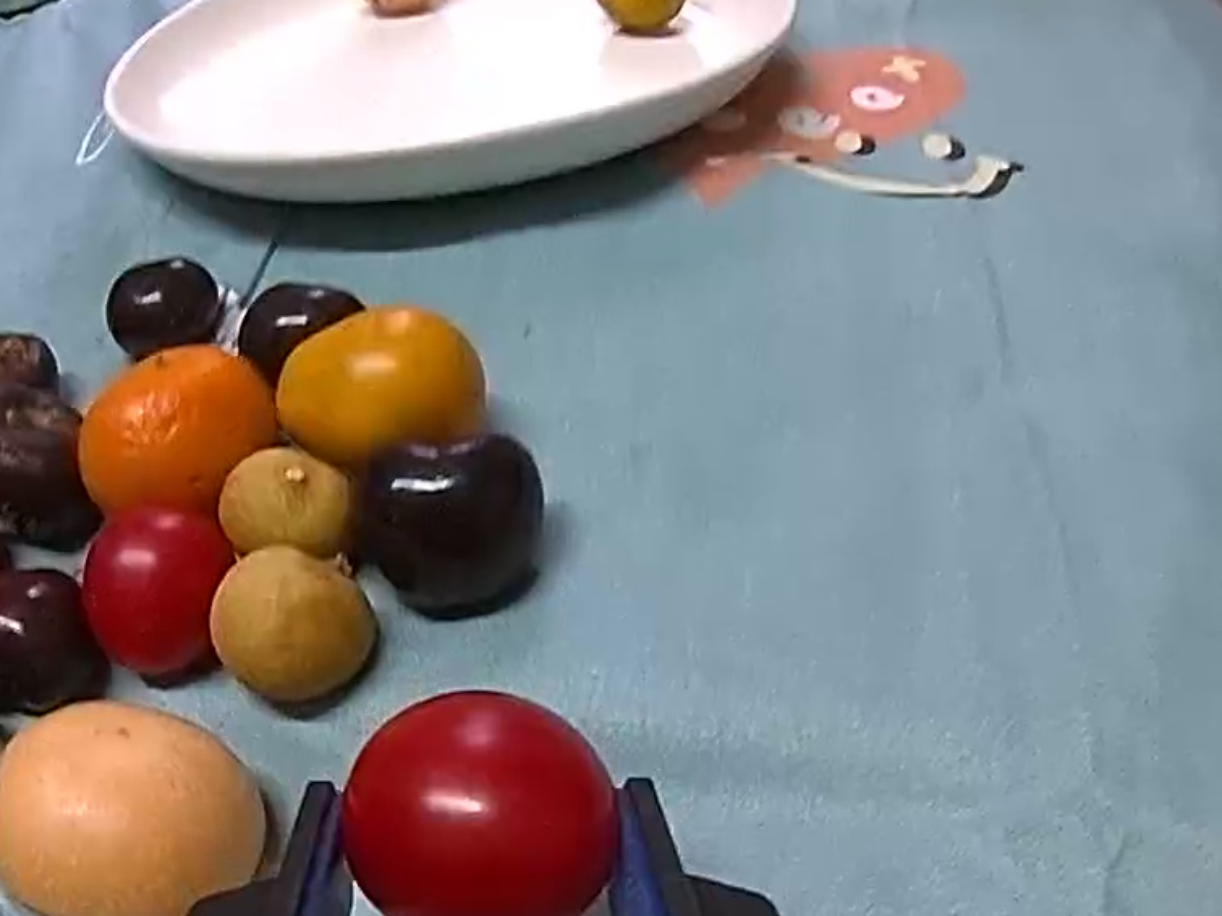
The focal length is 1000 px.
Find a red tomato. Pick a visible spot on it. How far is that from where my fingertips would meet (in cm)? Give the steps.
Where the fingertips would meet: pixel (494, 833), depth ≈ 12.9 cm
Red tomato: pixel (479, 839), depth ≈ 10.1 cm
Forward = object depth − fingertip depth = 10.1 − 12.9 = -2.8 cm
Right of the fingertips ≈ -0.2 cm
Down from the fingertips ≈ -0.7 cm
Total distance = √(forward² + right² + down²) = √((-2.8)² + (-0.2)² + (-0.7)²) = 2.9 cm
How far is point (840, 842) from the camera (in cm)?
14.4
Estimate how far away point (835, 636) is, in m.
0.169
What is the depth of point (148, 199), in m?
0.320
